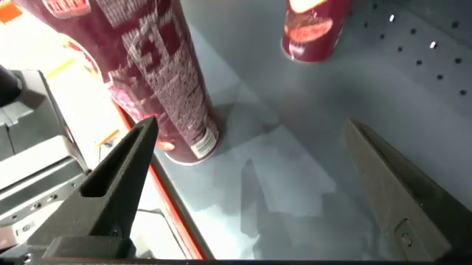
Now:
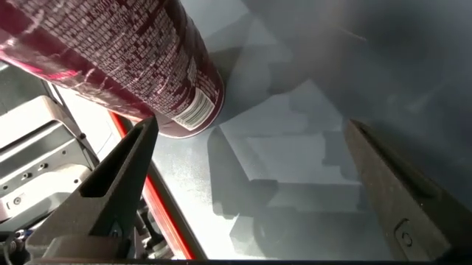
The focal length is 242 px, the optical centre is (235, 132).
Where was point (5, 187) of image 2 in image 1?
[14, 216]
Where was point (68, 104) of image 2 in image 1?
[80, 143]
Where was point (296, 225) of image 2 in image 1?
[273, 225]
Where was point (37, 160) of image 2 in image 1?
[48, 192]
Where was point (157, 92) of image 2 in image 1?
[188, 128]
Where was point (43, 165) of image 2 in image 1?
[53, 196]
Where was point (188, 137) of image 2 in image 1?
[196, 164]
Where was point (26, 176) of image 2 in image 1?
[36, 206]
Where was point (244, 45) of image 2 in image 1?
[236, 101]
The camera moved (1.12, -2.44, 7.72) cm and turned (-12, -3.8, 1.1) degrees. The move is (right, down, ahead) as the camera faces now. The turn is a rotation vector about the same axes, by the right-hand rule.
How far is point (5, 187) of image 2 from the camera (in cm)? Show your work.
Match in image 1: (14, 216)
Lens distortion: small
Without the rotation = (14, 216) rotated by (12, 3.8, -1.1) degrees = (52, 163)
Parallax in x = 52 - 5 = 47 px
Pixels from centre = 52 - 235 = -183 px
Depth = (focal length * move right - pixels from centre * move ahead) / parallax = (242 * 1.12 - (-183) * 7.72) / 47 = (271.04 - (-1412.76)) / 47 = 1683.8 / 47 = 35.8 cm
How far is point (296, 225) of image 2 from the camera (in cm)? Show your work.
Match in image 1: (273, 225)
Lens distortion: small
Without the rotation = (273, 225) rotated by (12, 3.8, -1.1) degrees = (288, 170)
Parallax in y = 170 - 225 = -55 px
Pixels from centre = 170 - 132 = 38 px
Depth = (focal length * move down - pixels from centre * move ahead) / parallax = (242 * (-2.44) - 38 * 7.72) / (-55) = (-590.48 - 293.36) / (-55) = -883.84 / (-55) = 16.1 cm
